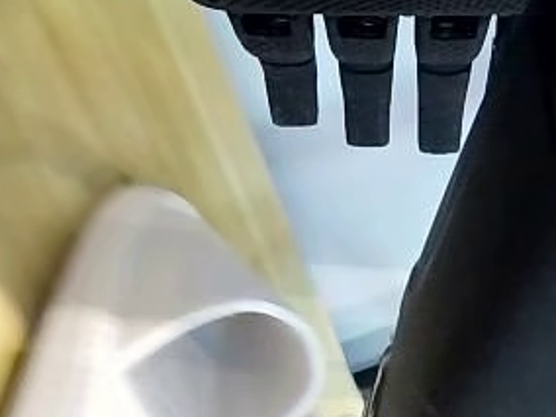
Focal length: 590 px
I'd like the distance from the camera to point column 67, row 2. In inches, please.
11.5 inches
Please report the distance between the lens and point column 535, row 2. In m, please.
0.055 meters
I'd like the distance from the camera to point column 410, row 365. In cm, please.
8.7 centimeters
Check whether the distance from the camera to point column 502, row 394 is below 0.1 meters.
yes
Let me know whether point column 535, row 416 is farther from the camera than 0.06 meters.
yes
